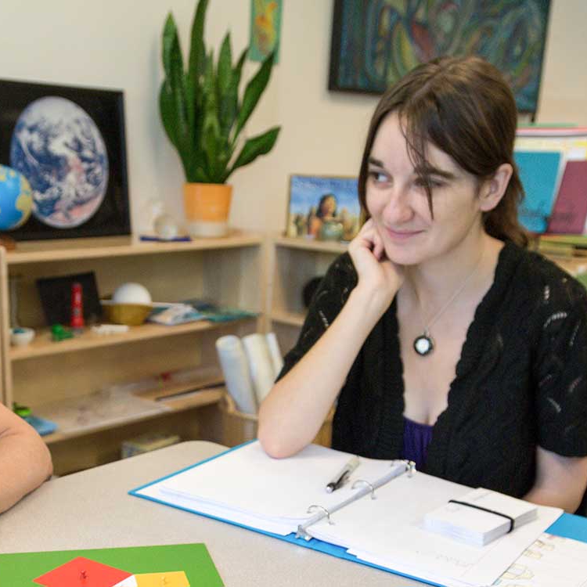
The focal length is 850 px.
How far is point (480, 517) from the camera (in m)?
1.174
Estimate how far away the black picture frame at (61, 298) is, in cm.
286.7
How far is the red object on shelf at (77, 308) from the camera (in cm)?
287.7
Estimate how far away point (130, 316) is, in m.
2.943
